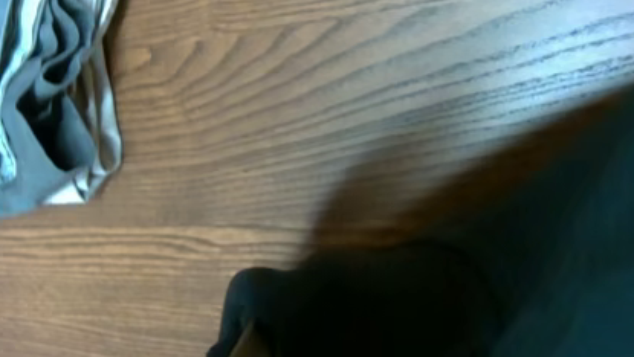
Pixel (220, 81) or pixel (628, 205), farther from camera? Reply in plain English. My answer is pixel (220, 81).
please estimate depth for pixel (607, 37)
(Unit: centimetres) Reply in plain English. Maybe 25.2 cm.
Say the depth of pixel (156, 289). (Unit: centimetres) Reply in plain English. Roughly 34.3 cm from the viewpoint.
